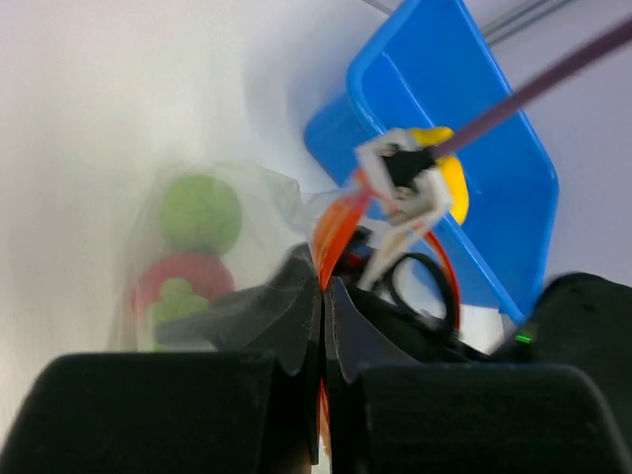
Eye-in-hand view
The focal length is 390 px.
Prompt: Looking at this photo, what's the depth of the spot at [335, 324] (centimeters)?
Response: Approx. 9.8 centimeters

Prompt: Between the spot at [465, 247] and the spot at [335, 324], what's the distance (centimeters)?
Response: Approx. 35.9 centimeters

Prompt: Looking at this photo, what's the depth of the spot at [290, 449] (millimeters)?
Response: Approx. 60 millimeters

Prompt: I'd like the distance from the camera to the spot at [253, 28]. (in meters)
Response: Approx. 0.445 meters

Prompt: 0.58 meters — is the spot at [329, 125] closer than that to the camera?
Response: Yes

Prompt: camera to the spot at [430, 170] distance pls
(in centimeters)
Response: Approx. 16.4 centimeters

